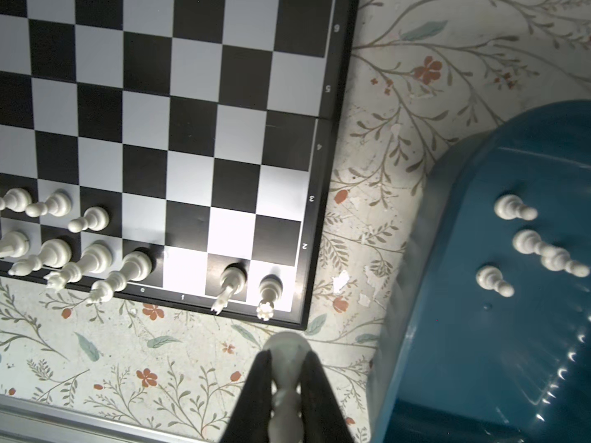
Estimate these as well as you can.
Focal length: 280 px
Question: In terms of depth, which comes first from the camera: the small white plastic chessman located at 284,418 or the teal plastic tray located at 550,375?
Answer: The small white plastic chessman

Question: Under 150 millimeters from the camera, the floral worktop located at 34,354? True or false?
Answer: False

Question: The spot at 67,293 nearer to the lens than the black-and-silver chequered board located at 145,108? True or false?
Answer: False

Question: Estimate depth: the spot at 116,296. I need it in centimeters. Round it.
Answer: Roughly 21 centimeters

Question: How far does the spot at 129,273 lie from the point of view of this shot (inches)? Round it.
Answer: Roughly 7 inches

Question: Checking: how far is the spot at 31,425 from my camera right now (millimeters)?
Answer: Roughly 270 millimeters

